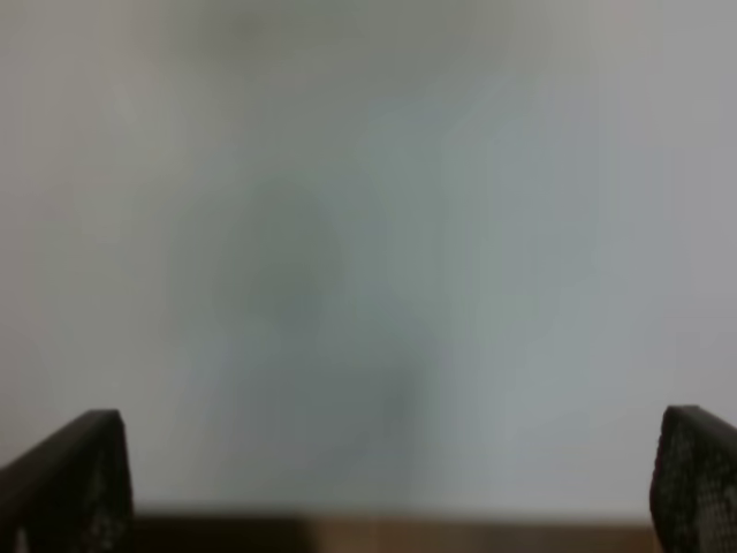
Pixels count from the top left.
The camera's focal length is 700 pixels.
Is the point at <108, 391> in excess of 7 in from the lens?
yep
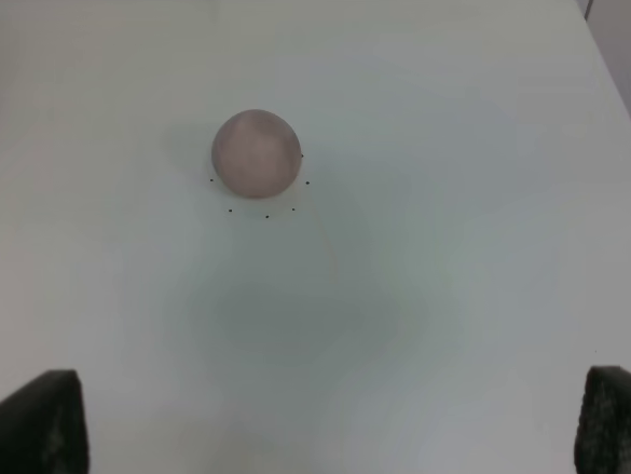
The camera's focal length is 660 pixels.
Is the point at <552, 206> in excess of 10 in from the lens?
yep
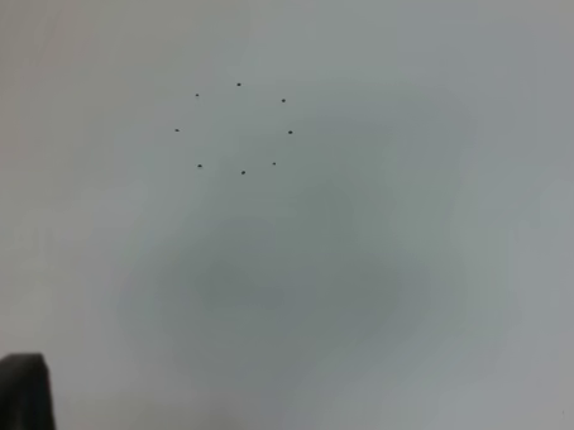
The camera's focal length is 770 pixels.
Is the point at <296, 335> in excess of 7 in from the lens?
yep
